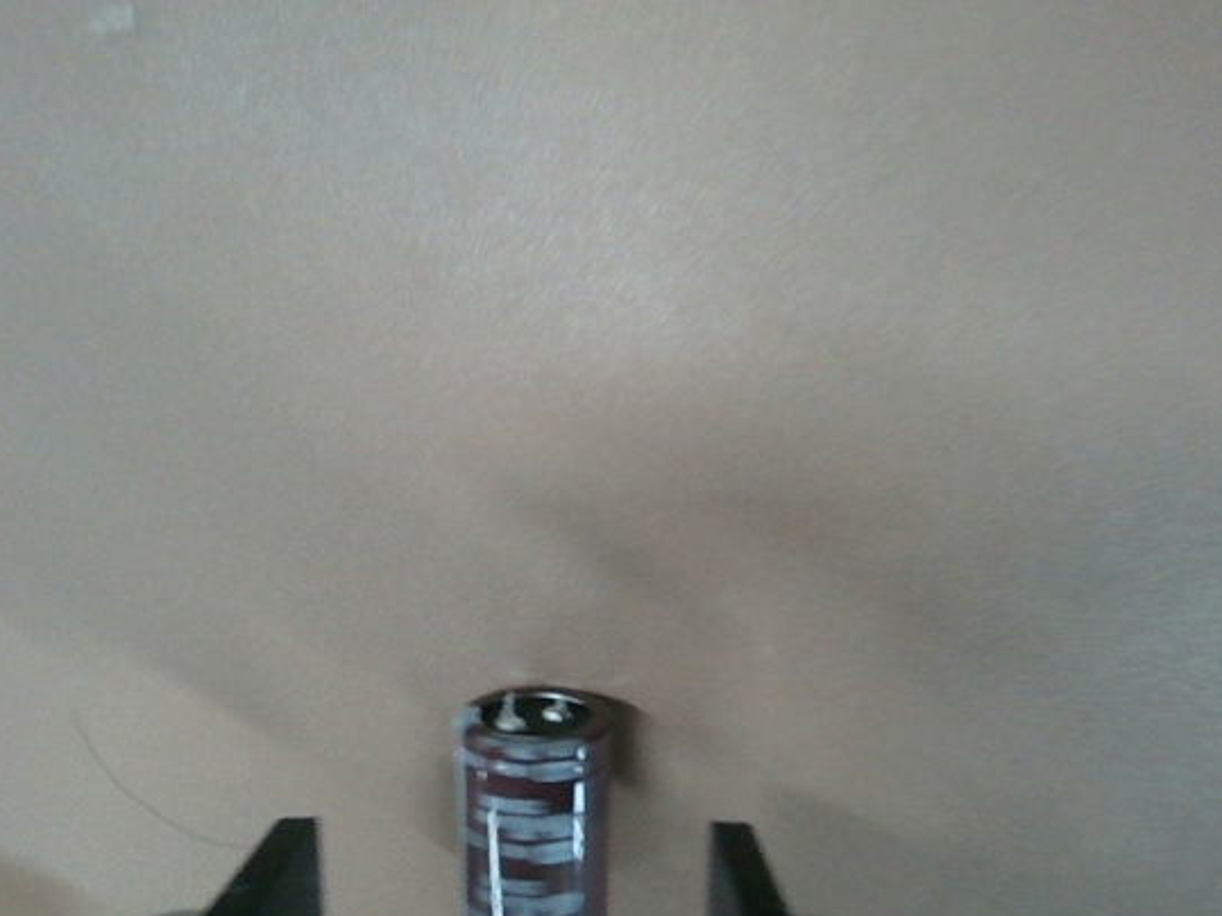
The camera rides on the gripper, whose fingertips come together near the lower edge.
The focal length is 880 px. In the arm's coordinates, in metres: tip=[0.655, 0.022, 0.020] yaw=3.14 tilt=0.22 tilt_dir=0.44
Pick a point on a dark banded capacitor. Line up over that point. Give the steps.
Dark banded capacitor: pixel (531, 742)
Spot straight below the gripper: (512, 886)
Gap right in the image ≈ 0.004 m
Gap up in the image ≈ 0.028 m
Image right, in the arm's axes = (cos(yaw), sin(yaw)) = (cos(3.14), sin(3.14)) = (-1.000, 0.002)
Image up, in the arm's axes = (-sin(yaw), cos(yaw)) = (-0.002, -1.000)
Move = gap right × image right + gap up × image up = 0.004 × (-1.000, 0.002) + 0.028 × (-0.002, -1.000) = (-0.004, -0.028) m
Target = tip + move = (0.655, 0.022) + (-0.004, -0.028) = (0.651, -0.006) m
Length of the move = √((-0.004)² + (-0.028)²) = 0.028 m
Lined up before the move (within 0.02 m)? 0.028 ≥ 0.02, so no
